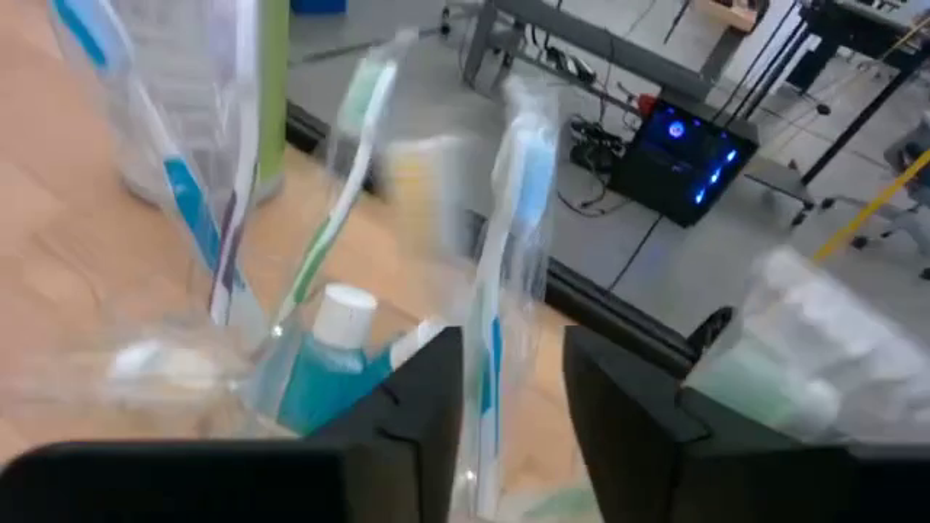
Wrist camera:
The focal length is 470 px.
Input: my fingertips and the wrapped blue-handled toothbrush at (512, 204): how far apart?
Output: 6.3 centimetres.
